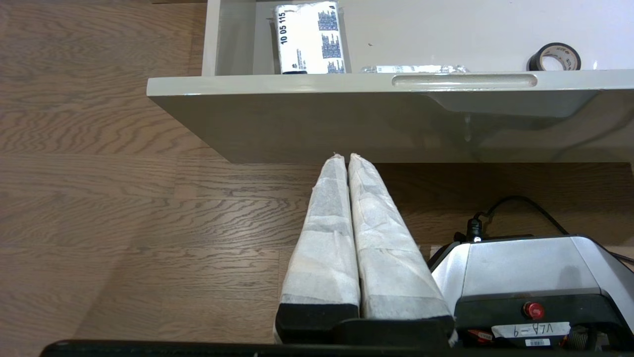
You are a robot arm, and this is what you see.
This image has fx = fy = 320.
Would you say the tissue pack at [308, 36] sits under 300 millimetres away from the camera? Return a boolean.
False
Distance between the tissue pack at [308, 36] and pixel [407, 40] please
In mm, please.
162
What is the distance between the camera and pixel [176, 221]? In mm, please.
867
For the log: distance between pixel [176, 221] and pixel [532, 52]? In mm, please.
863
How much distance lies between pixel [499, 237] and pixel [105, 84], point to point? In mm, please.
1125
